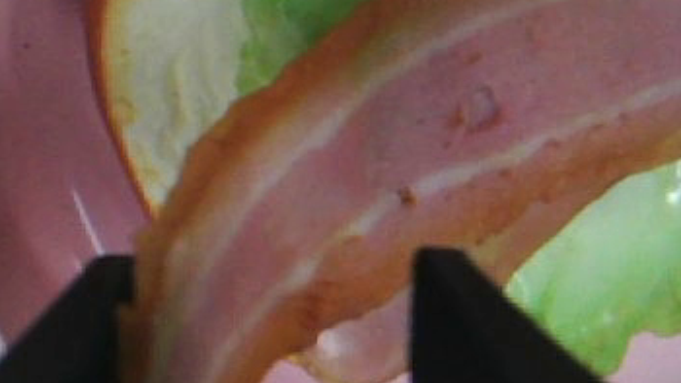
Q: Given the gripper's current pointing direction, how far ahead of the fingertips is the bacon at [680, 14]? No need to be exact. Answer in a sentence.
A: The forward distance from the fingertips along the gripper's axis to the bacon at [680, 14] is 0.04m.
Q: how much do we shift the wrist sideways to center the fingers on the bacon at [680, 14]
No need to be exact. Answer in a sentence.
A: To be in line with the bacon at [680, 14], the fingertips should slide 0.06m right.
